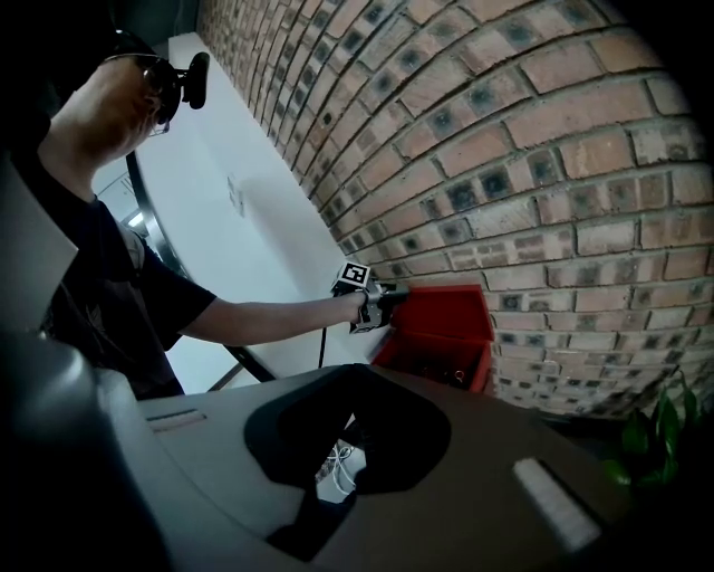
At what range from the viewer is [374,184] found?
0.352 m

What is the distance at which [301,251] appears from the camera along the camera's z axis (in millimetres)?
599

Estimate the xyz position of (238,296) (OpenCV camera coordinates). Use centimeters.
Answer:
(-45.4, 5.2, 57.8)

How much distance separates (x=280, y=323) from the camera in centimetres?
29.4

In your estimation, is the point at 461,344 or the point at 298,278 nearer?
the point at 461,344

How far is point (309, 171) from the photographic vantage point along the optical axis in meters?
0.459

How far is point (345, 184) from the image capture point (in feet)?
1.338

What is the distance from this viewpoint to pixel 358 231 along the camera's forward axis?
48.9 centimetres

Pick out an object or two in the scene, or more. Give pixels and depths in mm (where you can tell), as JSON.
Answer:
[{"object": "fire extinguisher box", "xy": [446, 325], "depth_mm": 467}, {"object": "white wall", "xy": [222, 146], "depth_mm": 438}, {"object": "brick wall", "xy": [537, 134]}, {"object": "white cable", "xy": [337, 468]}]

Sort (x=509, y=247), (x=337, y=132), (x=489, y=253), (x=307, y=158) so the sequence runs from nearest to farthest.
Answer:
(x=509, y=247), (x=489, y=253), (x=337, y=132), (x=307, y=158)

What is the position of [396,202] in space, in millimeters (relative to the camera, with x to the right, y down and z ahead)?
(90, -177, 346)

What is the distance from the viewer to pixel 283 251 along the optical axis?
59.0cm

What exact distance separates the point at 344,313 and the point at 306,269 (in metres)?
0.327

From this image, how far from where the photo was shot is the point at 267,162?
494 millimetres

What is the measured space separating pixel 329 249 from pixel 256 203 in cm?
32.1

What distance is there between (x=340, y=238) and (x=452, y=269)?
36.9cm

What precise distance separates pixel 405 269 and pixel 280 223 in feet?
1.498

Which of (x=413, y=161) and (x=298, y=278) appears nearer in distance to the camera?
(x=413, y=161)
